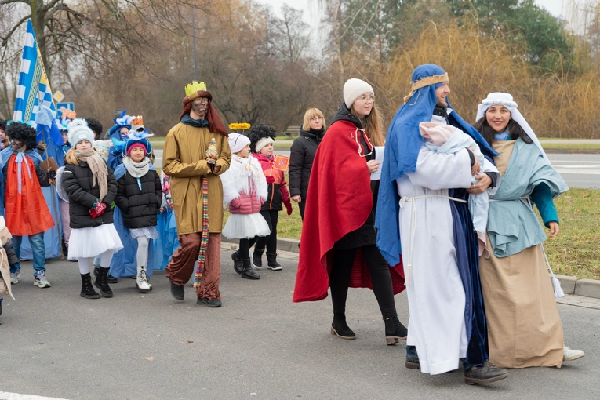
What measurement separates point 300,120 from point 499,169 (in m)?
43.0

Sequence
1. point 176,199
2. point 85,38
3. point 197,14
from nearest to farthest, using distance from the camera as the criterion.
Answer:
point 176,199, point 85,38, point 197,14

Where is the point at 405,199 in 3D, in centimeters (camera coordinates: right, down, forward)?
(68, 0, 489)

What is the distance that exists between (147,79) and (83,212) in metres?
39.1

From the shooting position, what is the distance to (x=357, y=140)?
5.57 metres

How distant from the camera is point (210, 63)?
47.2 metres

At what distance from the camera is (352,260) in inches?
229

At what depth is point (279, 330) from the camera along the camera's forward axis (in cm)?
623

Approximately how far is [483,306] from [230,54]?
44.0m

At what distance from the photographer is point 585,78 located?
33.5 meters

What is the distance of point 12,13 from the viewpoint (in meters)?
21.8

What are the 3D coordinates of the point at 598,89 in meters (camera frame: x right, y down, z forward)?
(12.71, -4.73, 32.28)

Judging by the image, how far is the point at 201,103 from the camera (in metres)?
7.00

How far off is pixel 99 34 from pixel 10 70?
11.8ft

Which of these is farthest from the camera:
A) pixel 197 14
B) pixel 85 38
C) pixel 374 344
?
pixel 197 14

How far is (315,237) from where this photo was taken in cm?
579

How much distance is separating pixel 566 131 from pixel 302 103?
61.9 ft

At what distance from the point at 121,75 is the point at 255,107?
86.5 ft

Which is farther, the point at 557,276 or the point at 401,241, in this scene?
the point at 557,276

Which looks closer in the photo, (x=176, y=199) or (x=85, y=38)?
(x=176, y=199)

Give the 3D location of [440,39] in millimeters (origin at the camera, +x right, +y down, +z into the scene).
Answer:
(5896, -6736, 31781)

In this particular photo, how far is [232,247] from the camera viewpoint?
10.7 metres

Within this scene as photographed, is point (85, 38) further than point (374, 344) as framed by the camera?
Yes
